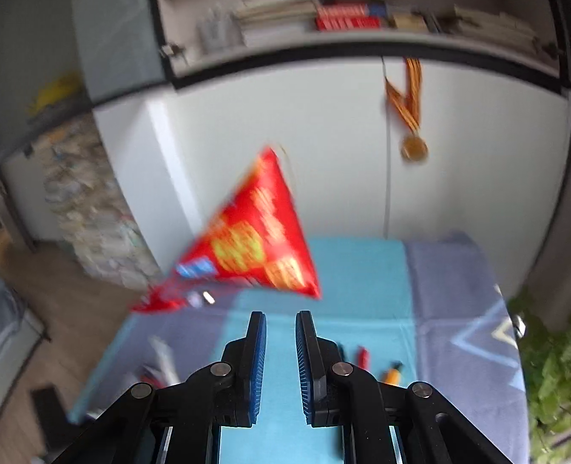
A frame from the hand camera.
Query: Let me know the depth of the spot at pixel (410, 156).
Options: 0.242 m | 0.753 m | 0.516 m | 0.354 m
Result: 0.516 m
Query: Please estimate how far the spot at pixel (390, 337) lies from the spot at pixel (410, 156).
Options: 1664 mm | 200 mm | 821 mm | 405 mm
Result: 405 mm
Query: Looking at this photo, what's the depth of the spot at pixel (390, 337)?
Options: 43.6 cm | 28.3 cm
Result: 28.3 cm
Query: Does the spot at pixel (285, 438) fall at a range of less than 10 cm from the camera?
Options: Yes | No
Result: No
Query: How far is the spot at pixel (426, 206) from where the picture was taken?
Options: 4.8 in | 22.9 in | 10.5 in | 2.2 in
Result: 22.9 in
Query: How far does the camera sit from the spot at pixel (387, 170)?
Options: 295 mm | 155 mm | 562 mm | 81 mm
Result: 562 mm
